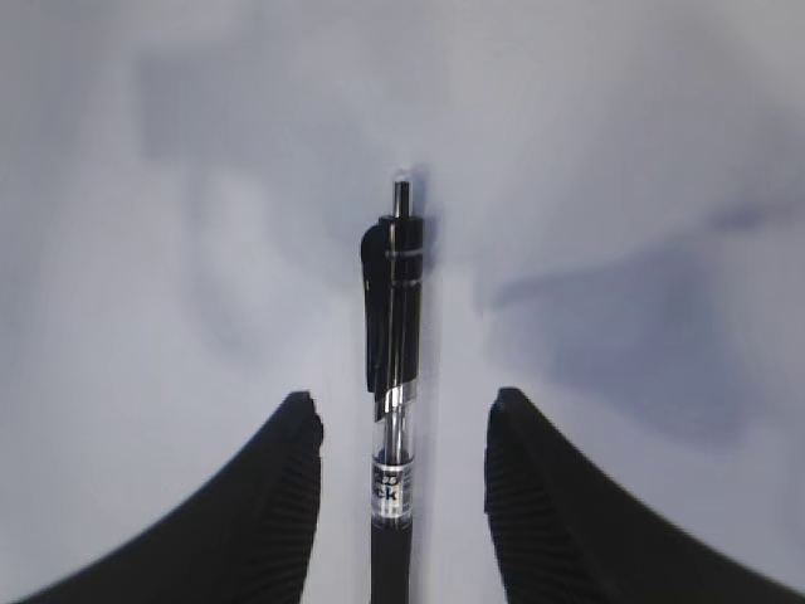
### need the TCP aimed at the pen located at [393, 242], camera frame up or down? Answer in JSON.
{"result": "up"}

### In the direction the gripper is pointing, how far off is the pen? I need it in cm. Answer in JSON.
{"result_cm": 4.1}

